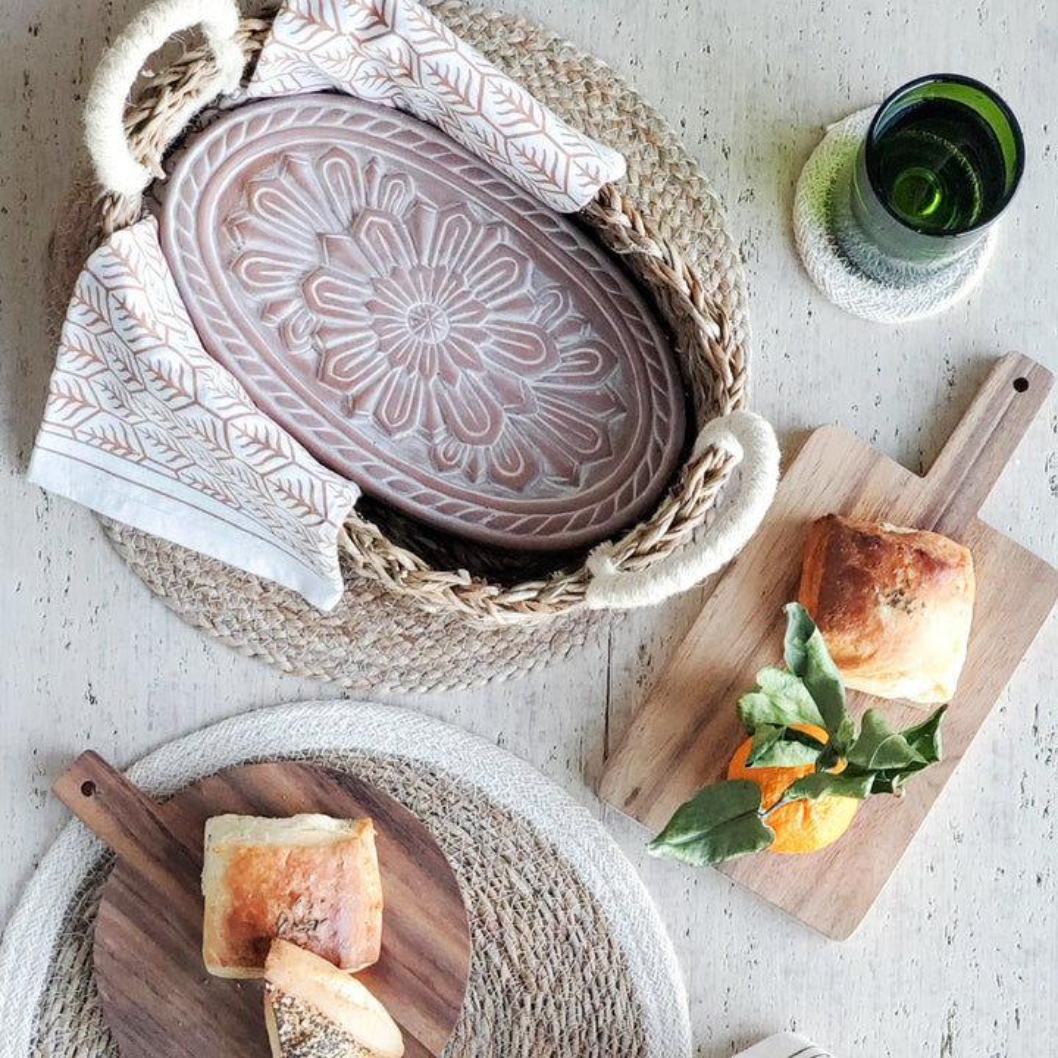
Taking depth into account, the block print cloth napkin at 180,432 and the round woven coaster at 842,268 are 329 millimeters apart.
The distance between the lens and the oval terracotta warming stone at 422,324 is 927 millimeters.
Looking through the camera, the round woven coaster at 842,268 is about 963 millimeters away.
